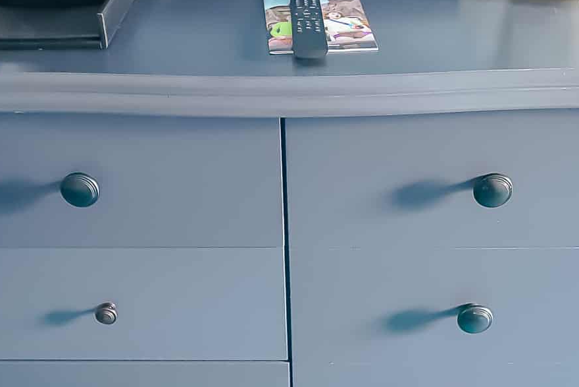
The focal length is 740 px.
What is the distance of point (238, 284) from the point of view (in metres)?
0.97

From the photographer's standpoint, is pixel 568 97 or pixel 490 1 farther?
pixel 490 1

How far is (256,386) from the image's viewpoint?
3.47 ft

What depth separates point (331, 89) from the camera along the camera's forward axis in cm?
81

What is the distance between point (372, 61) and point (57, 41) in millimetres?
380

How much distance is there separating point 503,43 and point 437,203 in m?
0.21

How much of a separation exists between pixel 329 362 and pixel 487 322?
227 mm

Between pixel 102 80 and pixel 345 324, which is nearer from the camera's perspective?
pixel 102 80

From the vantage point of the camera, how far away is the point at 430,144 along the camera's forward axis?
0.86 metres

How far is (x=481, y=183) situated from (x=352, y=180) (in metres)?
0.15

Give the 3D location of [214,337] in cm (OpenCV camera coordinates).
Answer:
(-10, 20, 101)

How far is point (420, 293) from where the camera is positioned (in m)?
0.97

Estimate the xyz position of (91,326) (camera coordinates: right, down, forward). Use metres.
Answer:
(-0.27, 0.18, 1.01)

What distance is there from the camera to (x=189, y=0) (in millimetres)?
1081

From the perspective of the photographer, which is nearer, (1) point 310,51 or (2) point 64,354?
(1) point 310,51

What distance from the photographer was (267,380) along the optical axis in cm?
105

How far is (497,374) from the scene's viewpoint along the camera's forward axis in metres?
1.04

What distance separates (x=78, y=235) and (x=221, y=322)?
22 centimetres

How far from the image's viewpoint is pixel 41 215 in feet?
3.02

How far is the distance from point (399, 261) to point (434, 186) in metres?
0.12

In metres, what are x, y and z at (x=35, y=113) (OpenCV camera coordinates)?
(-0.29, -0.09, 0.86)
